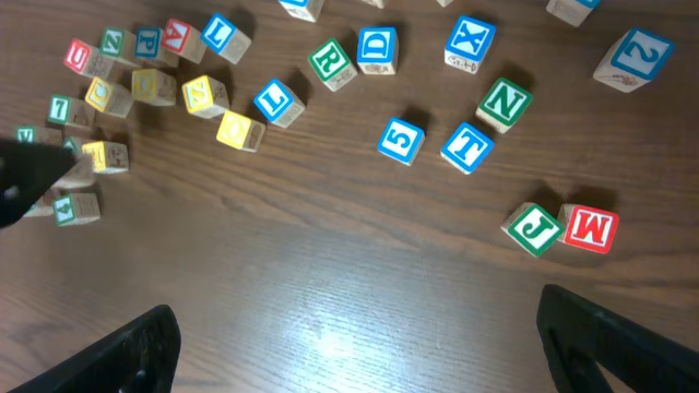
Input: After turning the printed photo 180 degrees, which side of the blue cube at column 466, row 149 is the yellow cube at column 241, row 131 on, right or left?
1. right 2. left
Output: 1. right
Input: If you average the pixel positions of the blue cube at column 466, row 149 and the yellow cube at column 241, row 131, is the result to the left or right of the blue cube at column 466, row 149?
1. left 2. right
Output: 1. left
